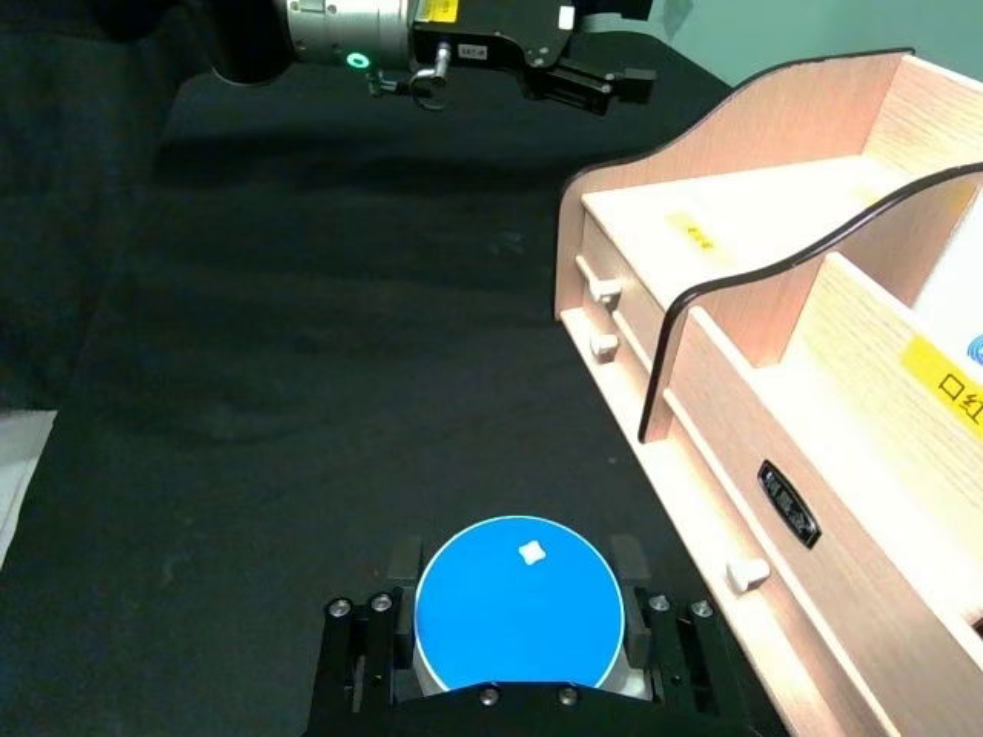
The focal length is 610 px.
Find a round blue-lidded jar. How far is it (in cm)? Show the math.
Location: (518, 607)
Endpoints: (416, 606), (621, 599)
Size in pixels = √((621 − 416)² + (606 − 599)²) = 205 px
Real size ≈ 4.7 cm
Depth = focal length × real size / size in pixels = 610 × 4.7 / 205 = 14.0 cm
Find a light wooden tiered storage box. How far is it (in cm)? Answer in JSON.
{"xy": [722, 423], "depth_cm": 22.6}
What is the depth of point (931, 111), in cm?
29.9
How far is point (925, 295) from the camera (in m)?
0.261
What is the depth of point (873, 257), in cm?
24.3
